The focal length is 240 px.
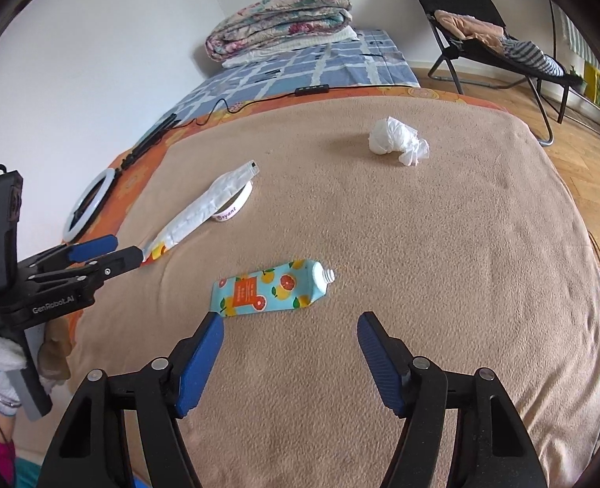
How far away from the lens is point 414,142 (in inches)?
8.20

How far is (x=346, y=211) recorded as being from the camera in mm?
207

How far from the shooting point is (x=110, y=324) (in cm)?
21.1

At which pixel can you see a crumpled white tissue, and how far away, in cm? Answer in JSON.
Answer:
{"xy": [398, 142], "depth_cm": 20.8}

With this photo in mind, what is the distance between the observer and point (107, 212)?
0.400m

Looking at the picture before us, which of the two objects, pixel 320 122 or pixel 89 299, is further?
pixel 320 122

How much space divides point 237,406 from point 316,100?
44.8cm

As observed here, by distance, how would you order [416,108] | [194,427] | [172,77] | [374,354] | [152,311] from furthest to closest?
[172,77]
[416,108]
[152,311]
[194,427]
[374,354]

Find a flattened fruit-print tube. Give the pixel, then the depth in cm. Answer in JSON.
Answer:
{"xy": [270, 290], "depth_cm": 17.7}

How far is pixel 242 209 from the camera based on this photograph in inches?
9.65

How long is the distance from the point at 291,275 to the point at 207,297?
0.081m

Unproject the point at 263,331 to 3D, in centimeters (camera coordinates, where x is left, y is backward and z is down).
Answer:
(2.7, -16.8, 6.4)

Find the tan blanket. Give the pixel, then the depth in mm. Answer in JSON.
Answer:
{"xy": [433, 227], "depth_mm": 178}

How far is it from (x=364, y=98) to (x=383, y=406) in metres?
0.370

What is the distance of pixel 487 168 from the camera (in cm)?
19.5

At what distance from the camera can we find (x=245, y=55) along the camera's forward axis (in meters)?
0.887

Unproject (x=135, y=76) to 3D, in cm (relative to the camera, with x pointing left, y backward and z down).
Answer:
(66.6, -63.7, -70.3)

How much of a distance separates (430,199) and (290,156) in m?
0.164

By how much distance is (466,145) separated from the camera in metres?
0.219
